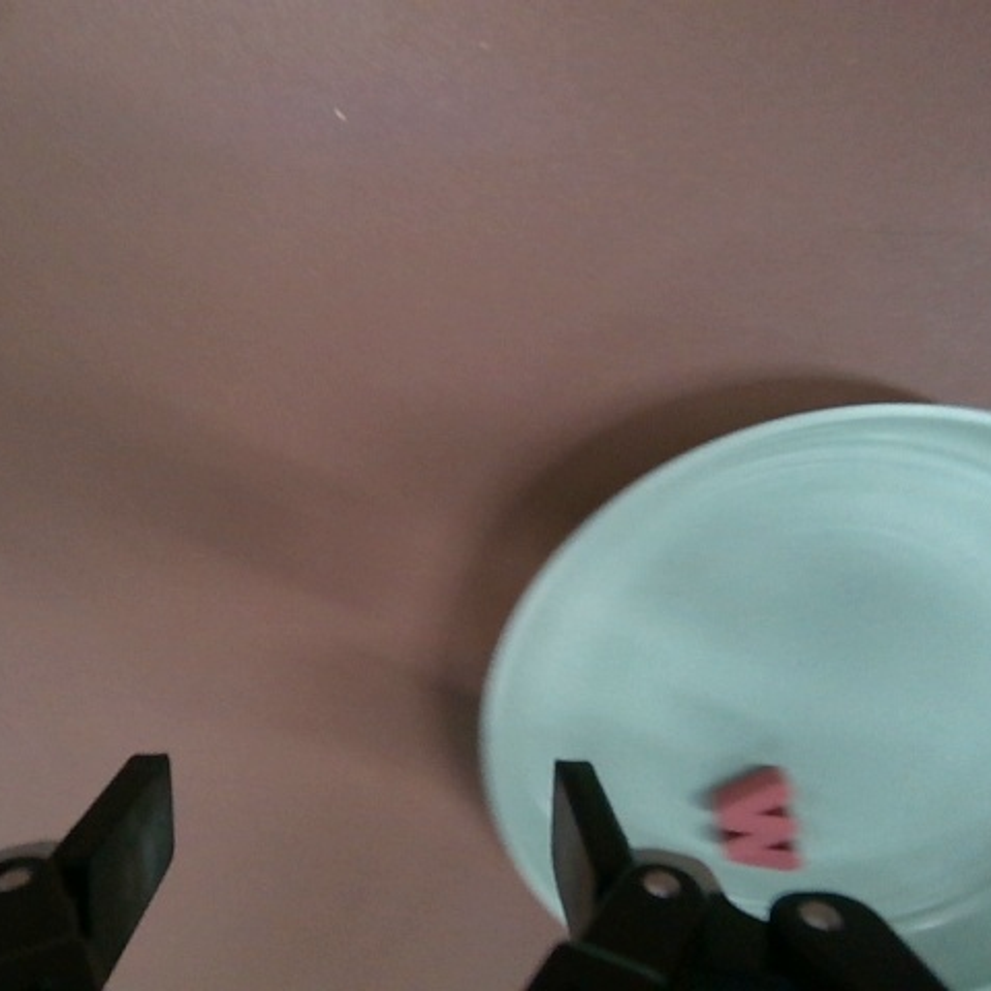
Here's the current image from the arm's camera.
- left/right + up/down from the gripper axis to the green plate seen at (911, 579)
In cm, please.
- Right by 15.1 cm / up by 3.0 cm
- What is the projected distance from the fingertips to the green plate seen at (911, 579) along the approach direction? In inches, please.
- 2.5 in
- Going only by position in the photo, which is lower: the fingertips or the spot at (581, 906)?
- The spot at (581, 906)
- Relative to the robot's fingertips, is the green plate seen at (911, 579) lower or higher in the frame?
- Higher
